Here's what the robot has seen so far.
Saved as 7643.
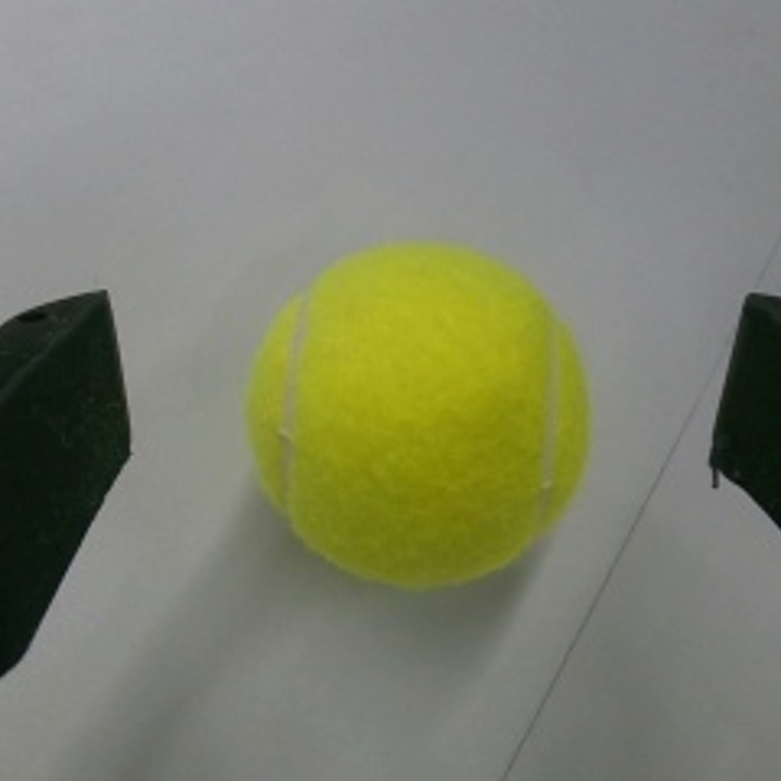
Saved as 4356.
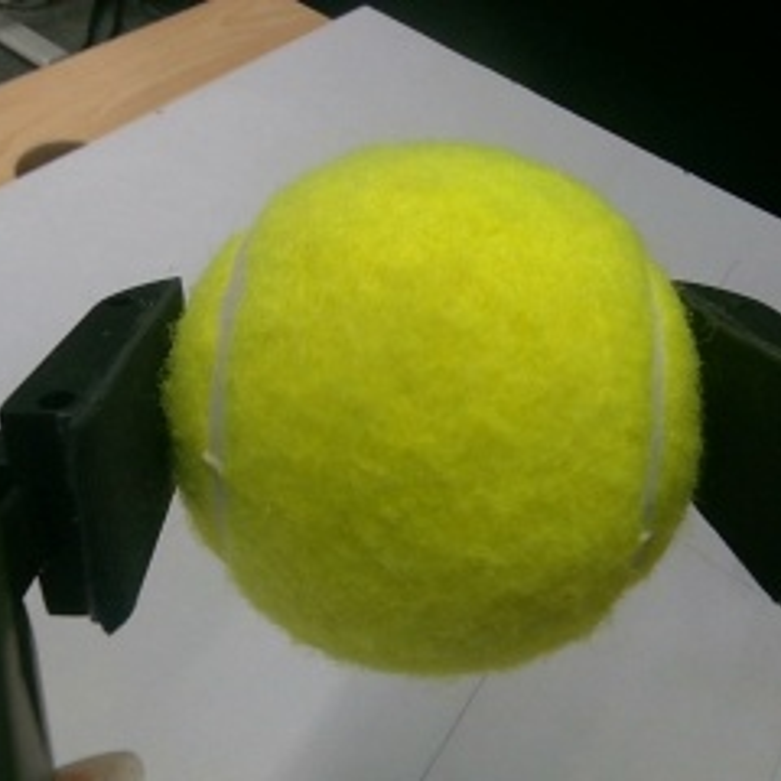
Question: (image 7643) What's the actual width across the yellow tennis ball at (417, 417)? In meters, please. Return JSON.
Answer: {"value_m": 0.061}

